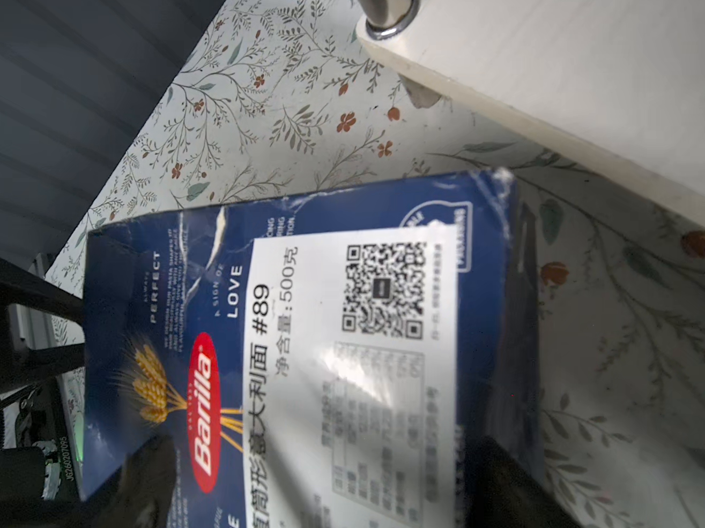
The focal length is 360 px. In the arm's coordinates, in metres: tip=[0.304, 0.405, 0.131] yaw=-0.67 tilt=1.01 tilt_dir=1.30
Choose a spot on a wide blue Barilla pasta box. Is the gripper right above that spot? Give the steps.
Wide blue Barilla pasta box: at (168, 282)
Spot straight below the gripper: (315, 456)
Gap right in the image ~ -0.065 m
Gap up in the image ~ 0.057 m
Image right, in the arm's axes = (cos(yaw), sin(yaw)) = (cos(-0.67), sin(-0.67)) = (0.784, -0.621)
Image up, in the arm's axes = (-sin(yaw), cos(yaw)) = (0.621, 0.784)
Move = gap right * image right + gap up * image up = -0.065 * (0.784, -0.621) + 0.057 * (0.621, 0.784) = (-0.016, 0.085) m
New position = tip + move = (0.304, 0.405) + (-0.016, 0.085) = (0.288, 0.490) m
Length of the move = sqrt((-0.016)**2 + 0.085**2) = 0.086 m
Lined up (within 0.02 m)? 0.086 >= 0.02, so no
